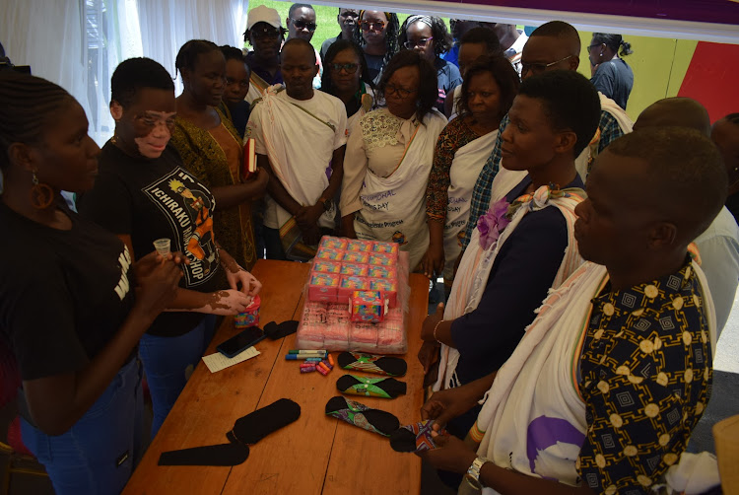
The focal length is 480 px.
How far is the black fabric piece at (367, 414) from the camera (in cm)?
153.5
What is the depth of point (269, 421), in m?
1.498
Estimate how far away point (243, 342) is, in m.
1.822
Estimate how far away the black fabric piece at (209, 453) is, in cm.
137.5
